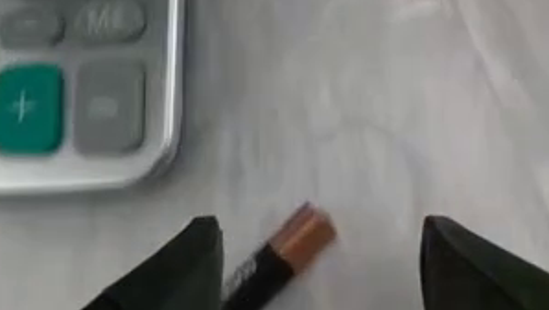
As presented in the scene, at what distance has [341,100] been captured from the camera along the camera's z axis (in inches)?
5.77

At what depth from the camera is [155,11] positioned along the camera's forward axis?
0.480ft

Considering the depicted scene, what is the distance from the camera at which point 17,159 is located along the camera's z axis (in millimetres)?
148

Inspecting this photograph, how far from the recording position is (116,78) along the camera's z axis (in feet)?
0.468

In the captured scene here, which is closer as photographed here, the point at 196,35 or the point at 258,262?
the point at 258,262

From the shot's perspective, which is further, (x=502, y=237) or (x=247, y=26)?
(x=247, y=26)

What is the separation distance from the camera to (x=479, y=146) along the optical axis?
138 mm

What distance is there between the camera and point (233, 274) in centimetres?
14.0

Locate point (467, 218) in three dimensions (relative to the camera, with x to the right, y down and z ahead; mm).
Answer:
(43, 14, 134)

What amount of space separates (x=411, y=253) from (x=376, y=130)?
30mm

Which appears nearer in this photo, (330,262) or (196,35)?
(330,262)

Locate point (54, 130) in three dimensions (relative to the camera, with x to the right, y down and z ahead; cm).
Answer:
(-5.3, -0.6, 14.4)

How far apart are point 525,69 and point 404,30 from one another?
30 mm

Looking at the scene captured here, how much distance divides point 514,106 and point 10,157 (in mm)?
122

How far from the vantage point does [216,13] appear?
159 millimetres

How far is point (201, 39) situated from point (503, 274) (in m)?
0.103

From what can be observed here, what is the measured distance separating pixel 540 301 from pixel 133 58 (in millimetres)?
105

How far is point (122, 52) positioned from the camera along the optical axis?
14.5 cm

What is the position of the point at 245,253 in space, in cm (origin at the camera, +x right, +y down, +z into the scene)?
(-0.7, 2.3, 14.2)

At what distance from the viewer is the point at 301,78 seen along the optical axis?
15.0cm
